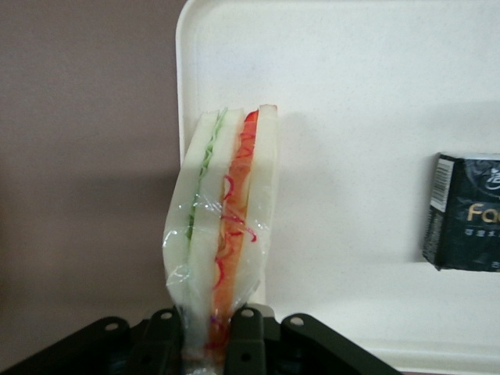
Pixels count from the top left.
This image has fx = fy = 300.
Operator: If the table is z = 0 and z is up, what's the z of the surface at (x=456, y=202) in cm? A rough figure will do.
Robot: It's 3 cm up.
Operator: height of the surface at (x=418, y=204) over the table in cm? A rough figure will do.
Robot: Its height is 0 cm.
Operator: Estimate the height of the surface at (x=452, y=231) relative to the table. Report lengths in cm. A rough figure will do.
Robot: It's 3 cm up.
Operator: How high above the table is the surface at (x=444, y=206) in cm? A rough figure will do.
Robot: Its height is 2 cm.
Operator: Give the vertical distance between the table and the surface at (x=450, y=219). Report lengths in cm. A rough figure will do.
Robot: It's 3 cm up.
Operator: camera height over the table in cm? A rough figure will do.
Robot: The camera is at 21 cm.
